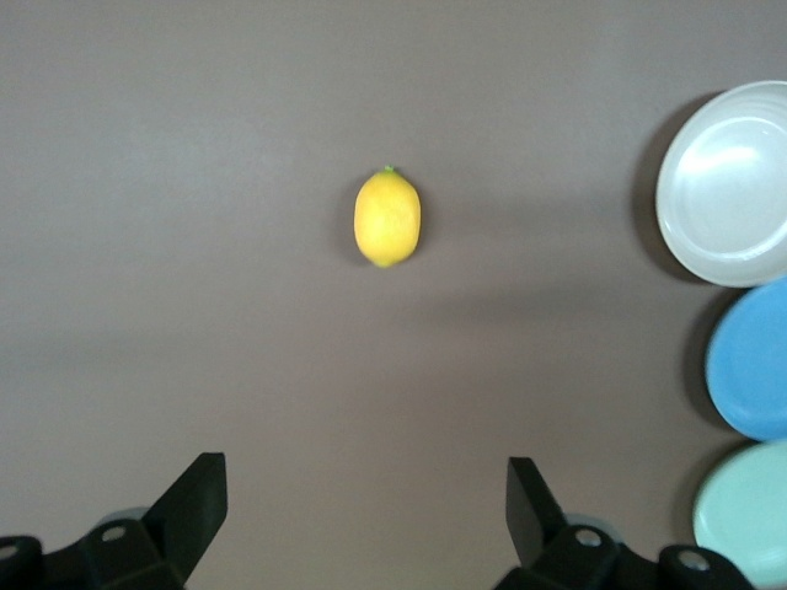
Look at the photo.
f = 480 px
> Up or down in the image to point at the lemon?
up
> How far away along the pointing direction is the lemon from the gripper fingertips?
28cm
